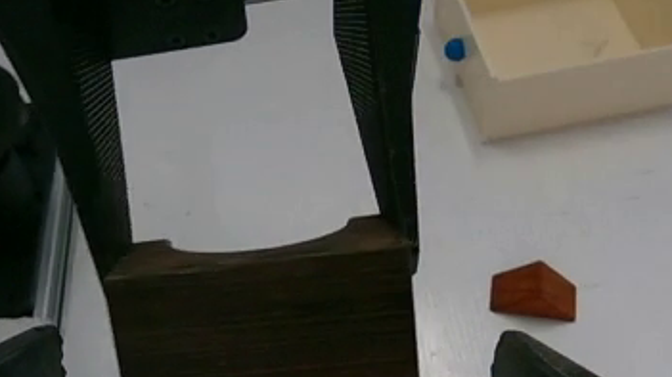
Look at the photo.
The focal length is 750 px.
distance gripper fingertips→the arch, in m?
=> 0.004 m
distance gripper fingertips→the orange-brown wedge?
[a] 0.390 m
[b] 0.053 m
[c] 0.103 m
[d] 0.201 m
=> a
